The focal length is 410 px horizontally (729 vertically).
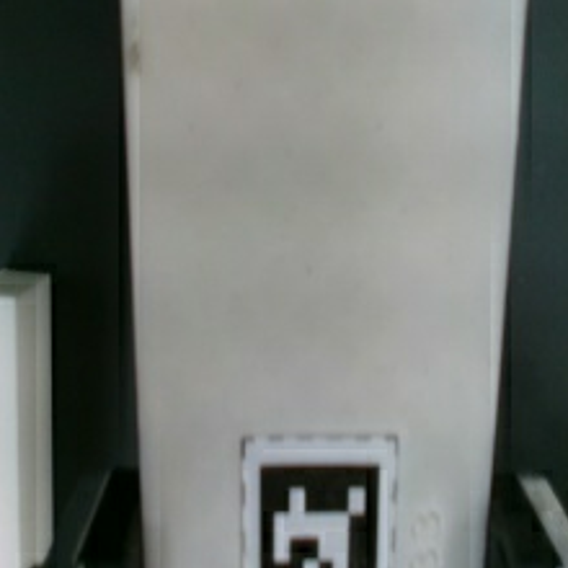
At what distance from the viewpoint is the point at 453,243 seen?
0.065m

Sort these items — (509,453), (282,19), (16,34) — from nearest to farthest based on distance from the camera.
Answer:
(282,19), (16,34), (509,453)

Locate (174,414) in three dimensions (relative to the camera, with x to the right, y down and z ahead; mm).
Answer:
(-18, 12, 67)

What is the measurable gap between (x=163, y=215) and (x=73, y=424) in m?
0.165

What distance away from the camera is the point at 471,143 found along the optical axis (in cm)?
6.4

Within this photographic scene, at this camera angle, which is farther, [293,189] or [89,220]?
[89,220]

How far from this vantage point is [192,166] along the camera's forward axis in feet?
0.206

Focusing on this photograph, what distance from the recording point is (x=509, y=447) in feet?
0.734

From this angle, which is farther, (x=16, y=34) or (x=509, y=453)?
(x=509, y=453)

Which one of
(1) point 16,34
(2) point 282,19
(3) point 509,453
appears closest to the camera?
(2) point 282,19

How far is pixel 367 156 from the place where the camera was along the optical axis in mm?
64

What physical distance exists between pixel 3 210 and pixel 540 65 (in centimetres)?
26.0

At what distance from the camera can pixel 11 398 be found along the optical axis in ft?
0.555

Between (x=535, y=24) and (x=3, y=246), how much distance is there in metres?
0.261

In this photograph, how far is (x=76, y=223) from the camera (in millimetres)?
190

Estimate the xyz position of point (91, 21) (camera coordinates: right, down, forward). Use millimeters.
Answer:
(-85, -65, 181)

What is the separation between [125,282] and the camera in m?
0.195

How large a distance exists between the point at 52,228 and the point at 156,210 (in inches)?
6.01

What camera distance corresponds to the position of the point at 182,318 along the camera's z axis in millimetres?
65

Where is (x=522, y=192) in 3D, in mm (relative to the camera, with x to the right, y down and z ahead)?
(123, -27, 210)

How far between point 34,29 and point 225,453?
169 mm

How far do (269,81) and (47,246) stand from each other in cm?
16.6

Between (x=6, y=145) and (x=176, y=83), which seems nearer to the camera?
(x=176, y=83)
